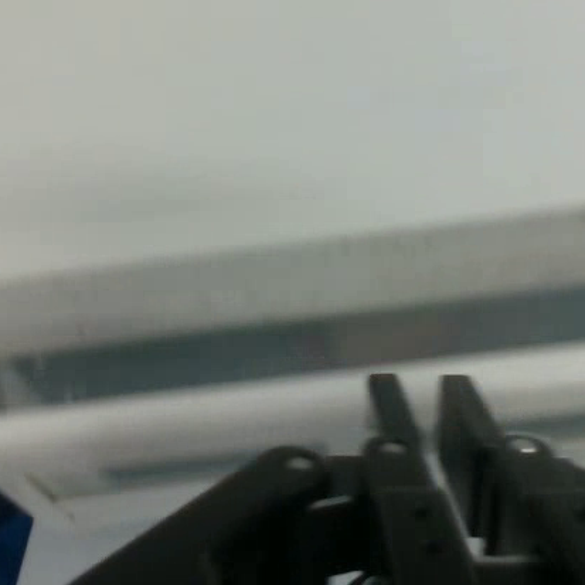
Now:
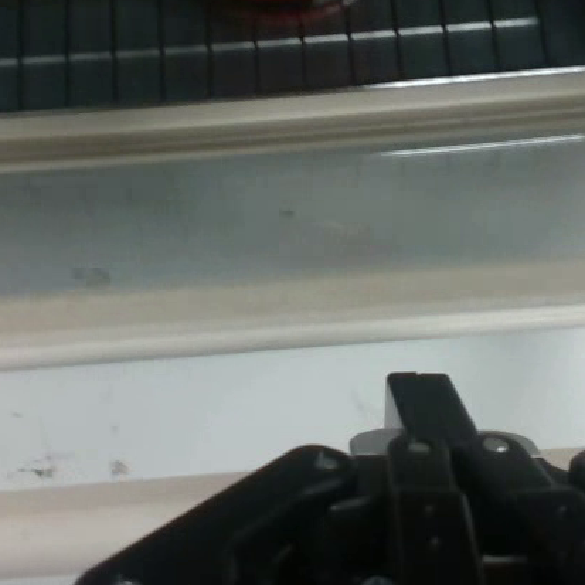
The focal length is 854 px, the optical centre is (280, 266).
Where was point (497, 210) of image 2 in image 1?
out of view
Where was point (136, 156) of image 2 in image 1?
hidden
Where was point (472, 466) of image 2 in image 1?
on the gripper
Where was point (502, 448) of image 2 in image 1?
on the gripper
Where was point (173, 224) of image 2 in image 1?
hidden
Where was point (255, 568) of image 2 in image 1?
on the gripper
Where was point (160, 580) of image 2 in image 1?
on the gripper
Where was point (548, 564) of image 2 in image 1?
on the gripper
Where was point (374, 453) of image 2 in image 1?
on the gripper
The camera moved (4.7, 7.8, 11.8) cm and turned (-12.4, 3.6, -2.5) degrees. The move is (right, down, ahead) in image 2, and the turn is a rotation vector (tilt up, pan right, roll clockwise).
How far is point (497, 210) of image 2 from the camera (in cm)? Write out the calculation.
In image 1: out of view, so can't triangulate
Estimated depth ≈ 41.6 cm
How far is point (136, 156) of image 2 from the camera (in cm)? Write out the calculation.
In image 1: hidden, so can't triangulate
Estimated depth ≈ 44.4 cm
